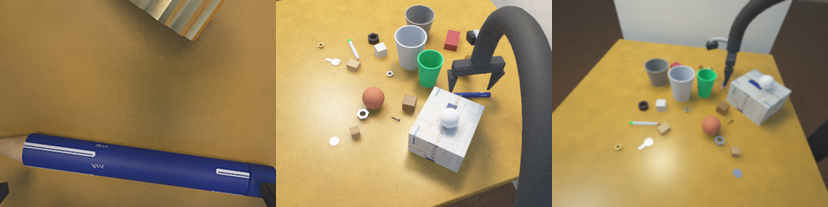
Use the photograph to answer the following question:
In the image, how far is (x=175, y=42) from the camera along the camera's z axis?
12.5 cm

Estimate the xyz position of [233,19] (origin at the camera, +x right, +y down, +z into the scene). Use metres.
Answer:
(0.038, -0.033, 0.119)

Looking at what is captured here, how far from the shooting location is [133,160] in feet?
0.429

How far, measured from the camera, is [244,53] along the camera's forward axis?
12.3 cm

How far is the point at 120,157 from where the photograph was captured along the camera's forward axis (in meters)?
0.131

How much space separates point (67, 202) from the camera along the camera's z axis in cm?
15.8

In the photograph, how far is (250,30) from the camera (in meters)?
0.120

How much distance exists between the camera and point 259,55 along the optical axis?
0.403 feet

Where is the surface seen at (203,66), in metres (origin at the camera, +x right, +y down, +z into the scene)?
(0.027, -0.015, 0.127)

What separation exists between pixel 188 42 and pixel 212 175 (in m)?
0.057

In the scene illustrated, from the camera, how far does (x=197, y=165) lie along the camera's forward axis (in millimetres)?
130

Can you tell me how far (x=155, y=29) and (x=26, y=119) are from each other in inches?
2.77

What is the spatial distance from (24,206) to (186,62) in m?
0.110

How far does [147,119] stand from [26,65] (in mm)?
56

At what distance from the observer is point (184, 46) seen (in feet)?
0.410

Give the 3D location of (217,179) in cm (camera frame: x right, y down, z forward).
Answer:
(3.4, 3.2, 12.8)
